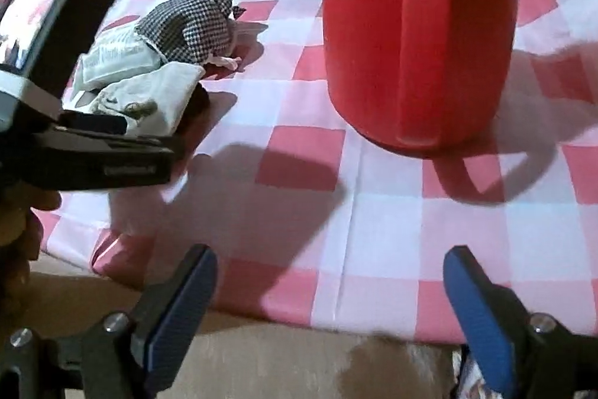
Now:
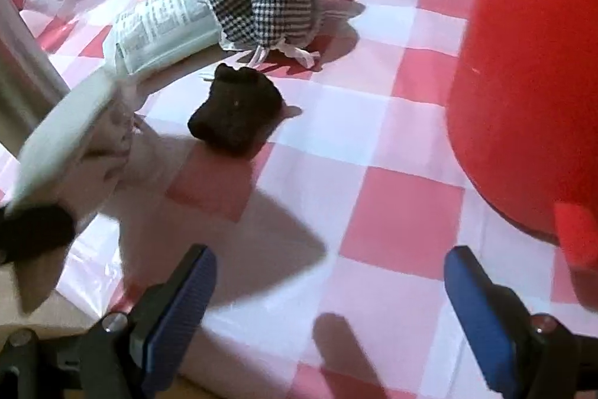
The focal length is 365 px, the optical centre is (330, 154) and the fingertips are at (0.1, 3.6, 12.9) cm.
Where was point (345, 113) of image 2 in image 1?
[258, 95]
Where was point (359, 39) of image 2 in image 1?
[270, 44]
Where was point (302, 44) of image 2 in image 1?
[226, 54]
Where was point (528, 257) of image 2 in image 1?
[399, 170]
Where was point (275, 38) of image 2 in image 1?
[205, 54]
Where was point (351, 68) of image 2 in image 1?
[264, 65]
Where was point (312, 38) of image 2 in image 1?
[233, 49]
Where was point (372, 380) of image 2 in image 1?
[281, 264]
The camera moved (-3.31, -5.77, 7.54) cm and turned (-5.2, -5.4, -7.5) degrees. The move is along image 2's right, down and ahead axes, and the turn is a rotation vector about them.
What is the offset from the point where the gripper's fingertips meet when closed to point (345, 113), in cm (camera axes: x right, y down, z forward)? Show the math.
Match in image 1: (258, 95)
Lens distortion: small
Without the rotation = (258, 95) rotated by (5.2, 5.4, 7.5) degrees = (303, 55)
Shift in y = 55 - 113 = -58 px
Pixels from centre = 55 - 154 = -99 px
Depth = (focal length · move down - pixels from centre · move ahead) / shift = (365 · (-5.77) - (-99) · 7.54) / (-58) = (-2106.05 - (-746.46)) / (-58) = -1359.59 / (-58) = 23.4 cm
Right of the camera = (x - centre x) · depth / focal length = (345 - 330) · 23.4 / 365 = 1.0 cm
Down from the camera = (y - centre y) · depth / focal length = (113 - 154) · 23.4 / 365 = -2.6 cm
Offset = (right, down, depth) - fingertips = (1.0, -2.6, 23.4) - (0.1, 3.6, 12.9) = (0.9, -6.2, 10.5) cm
Between the fingers? no
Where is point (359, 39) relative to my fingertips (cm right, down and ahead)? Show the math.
Match in image 1: (270, 44)
Lens distortion: too large to triangulate
Estimated depth ≈ 27.3 cm
Right of the camera ≈ 2.3 cm
Down from the camera ≈ -9.0 cm
Offset = (right, down, depth) - fingertips = (2.3, -9.0, 27.3) - (0.1, 3.6, 12.9) = (2.2, -12.6, 14.4) cm
Between the fingers? no
